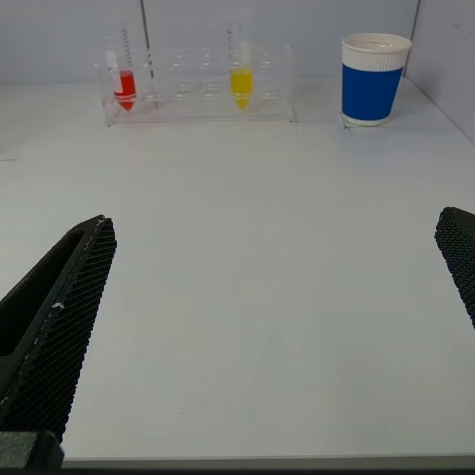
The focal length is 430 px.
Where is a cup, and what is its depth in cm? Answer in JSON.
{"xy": [375, 51], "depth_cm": 46.0}
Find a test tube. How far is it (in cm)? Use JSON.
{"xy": [237, 63], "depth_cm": 53.2}
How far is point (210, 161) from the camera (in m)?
0.462
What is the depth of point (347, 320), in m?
0.284
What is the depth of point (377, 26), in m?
0.633
